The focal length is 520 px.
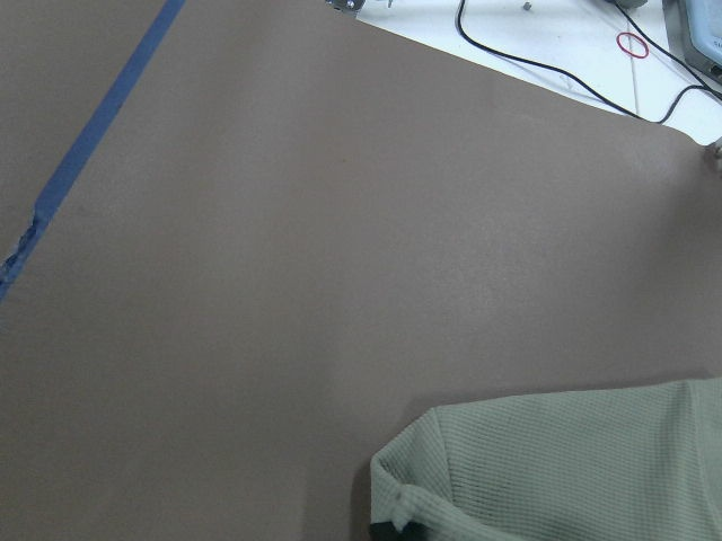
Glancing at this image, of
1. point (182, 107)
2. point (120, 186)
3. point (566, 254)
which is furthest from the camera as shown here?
point (566, 254)

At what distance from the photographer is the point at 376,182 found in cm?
28.5

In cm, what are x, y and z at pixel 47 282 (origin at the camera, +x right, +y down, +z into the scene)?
(-13.0, 0.4, 21.7)

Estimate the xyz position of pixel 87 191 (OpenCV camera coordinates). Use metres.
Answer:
(-0.125, -0.038, 0.240)

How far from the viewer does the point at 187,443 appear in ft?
0.665

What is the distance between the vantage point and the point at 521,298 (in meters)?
0.274

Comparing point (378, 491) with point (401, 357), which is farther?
point (401, 357)

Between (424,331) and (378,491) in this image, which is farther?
(424,331)

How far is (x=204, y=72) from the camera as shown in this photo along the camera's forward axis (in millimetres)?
289

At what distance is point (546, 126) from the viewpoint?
0.341 m

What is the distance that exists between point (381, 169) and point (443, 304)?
0.084 m

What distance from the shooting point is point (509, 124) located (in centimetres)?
33.3

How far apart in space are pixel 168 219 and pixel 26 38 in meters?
0.130

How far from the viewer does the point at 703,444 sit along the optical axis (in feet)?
0.853

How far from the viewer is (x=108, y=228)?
0.770 feet

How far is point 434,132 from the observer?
313 millimetres

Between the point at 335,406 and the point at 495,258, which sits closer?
the point at 335,406

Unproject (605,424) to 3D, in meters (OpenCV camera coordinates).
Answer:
(0.117, 0.073, 0.252)

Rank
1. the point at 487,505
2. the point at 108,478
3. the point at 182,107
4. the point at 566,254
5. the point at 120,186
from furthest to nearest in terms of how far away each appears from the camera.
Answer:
the point at 566,254, the point at 182,107, the point at 120,186, the point at 487,505, the point at 108,478

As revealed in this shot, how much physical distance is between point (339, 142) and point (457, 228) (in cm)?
8.1

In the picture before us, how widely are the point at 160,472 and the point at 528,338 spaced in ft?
0.583

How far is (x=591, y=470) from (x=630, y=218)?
0.160 metres

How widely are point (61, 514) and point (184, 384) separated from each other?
59 millimetres
